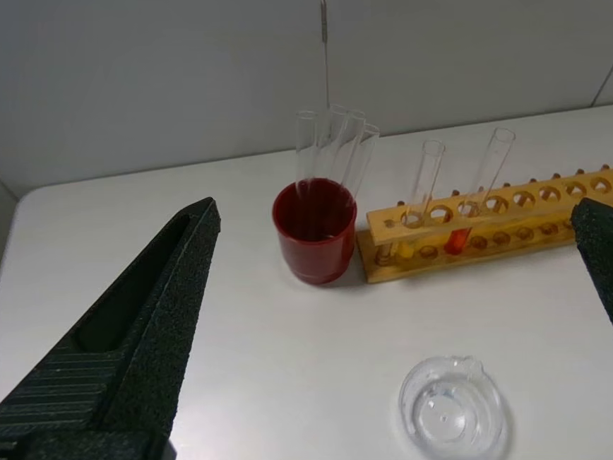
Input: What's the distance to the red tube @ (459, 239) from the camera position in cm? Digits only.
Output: 47.7
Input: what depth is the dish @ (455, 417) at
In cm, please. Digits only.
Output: 41.0
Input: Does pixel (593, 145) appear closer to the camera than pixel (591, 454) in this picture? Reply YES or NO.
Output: NO
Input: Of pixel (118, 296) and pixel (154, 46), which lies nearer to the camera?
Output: pixel (118, 296)
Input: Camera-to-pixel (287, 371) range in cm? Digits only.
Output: 45.8
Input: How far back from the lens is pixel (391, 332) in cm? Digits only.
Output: 46.8
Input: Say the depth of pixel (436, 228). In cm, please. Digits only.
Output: 43.1
